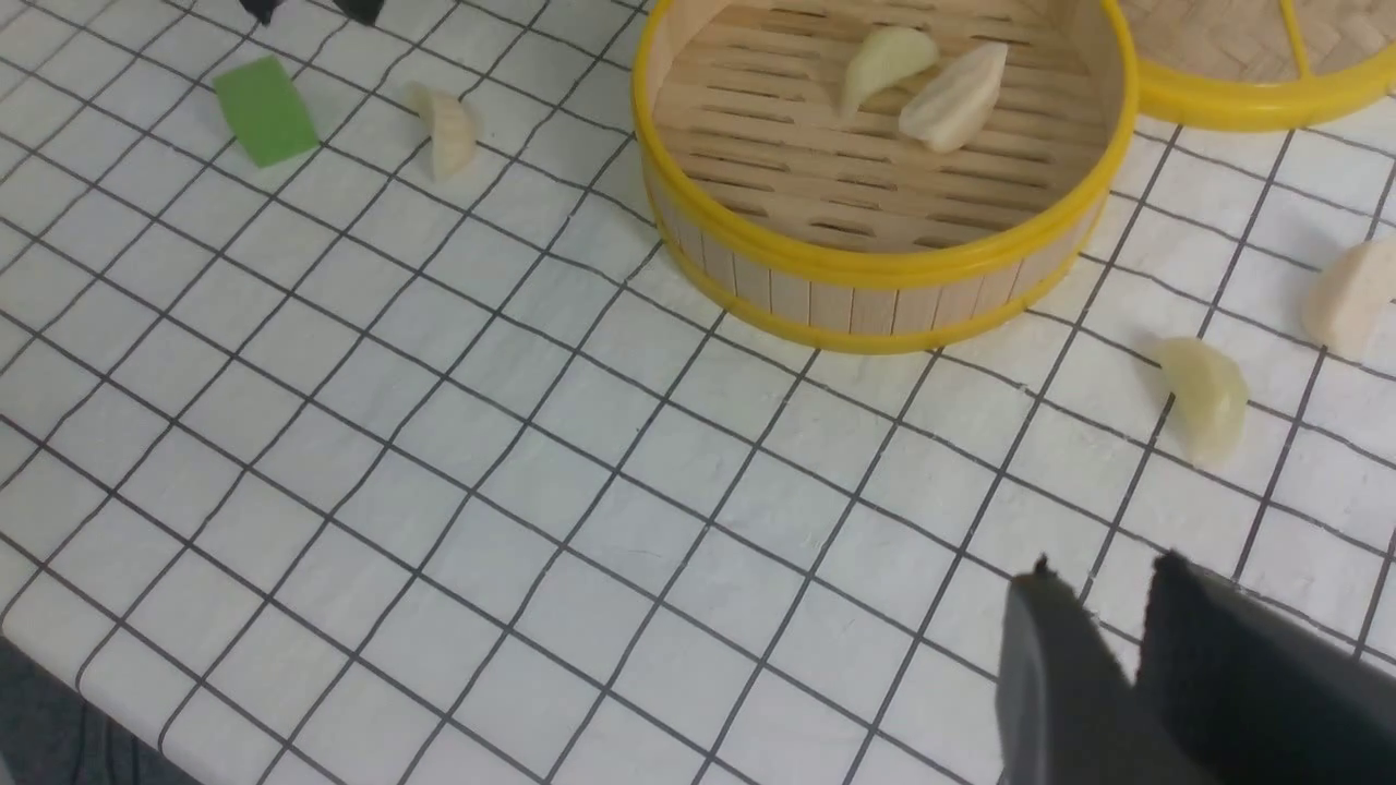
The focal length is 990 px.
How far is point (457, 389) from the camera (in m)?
0.46
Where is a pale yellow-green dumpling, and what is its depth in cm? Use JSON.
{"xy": [1204, 377], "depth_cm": 41.2}
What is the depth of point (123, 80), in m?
0.57
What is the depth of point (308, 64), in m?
0.56
